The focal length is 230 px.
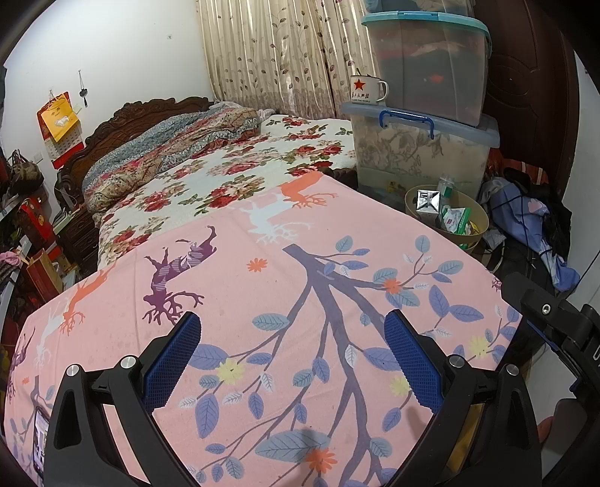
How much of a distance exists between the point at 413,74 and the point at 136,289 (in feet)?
2.695

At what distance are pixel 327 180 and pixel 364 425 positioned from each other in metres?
0.537

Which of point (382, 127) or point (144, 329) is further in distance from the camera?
point (382, 127)

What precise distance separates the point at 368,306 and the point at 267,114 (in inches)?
66.13

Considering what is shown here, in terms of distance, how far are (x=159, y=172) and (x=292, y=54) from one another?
1.184 m

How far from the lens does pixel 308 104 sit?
54.46 inches

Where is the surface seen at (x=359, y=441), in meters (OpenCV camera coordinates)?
(0.061, 0.178, 0.156)

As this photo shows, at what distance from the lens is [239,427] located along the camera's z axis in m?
0.178

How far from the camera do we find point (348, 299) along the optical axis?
286 mm

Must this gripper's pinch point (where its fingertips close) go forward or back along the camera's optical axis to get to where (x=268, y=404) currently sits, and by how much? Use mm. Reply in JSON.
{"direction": "forward", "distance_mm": 67}

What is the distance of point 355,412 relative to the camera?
18.0cm

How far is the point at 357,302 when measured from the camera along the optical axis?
280mm

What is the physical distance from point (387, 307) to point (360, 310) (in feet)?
0.118

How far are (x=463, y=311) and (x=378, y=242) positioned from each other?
0.177m

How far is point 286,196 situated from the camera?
54.2 cm

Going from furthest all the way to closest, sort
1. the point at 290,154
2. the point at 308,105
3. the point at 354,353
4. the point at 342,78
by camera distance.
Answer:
the point at 308,105 → the point at 342,78 → the point at 290,154 → the point at 354,353

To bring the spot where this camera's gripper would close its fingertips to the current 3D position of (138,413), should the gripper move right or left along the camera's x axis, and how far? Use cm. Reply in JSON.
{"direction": "left", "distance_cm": 4.4}

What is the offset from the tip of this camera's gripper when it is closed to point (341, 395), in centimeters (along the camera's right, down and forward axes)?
(4.8, 10.9, 6.6)

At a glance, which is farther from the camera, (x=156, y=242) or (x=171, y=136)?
(x=171, y=136)

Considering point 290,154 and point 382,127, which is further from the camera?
point 290,154

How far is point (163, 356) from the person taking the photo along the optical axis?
0.239 feet

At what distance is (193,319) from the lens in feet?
0.335

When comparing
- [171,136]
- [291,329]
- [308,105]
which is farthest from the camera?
[171,136]

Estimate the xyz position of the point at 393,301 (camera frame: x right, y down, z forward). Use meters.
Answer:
(0.128, 0.063, 0.272)

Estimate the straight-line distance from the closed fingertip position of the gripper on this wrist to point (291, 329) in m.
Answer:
0.146

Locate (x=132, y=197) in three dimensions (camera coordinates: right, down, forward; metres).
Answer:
(-0.892, -0.298, 1.012)

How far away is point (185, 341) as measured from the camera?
9.2 centimetres
